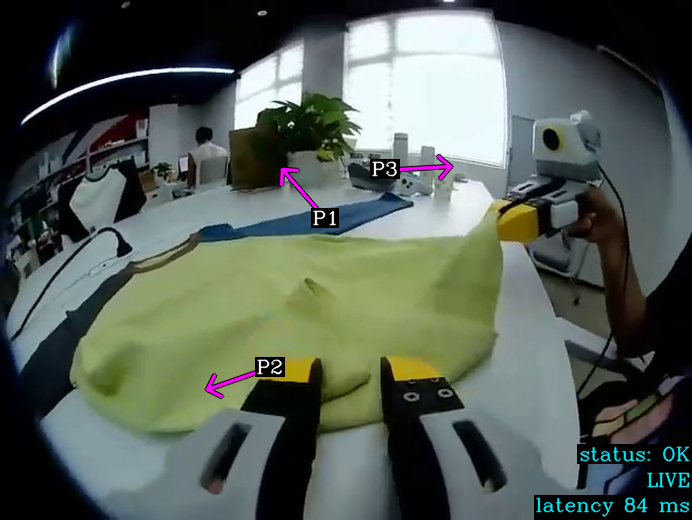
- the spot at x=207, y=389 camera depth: 0.093 meters
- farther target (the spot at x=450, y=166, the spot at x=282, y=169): The spot at x=450, y=166
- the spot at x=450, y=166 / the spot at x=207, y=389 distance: 2.290 meters
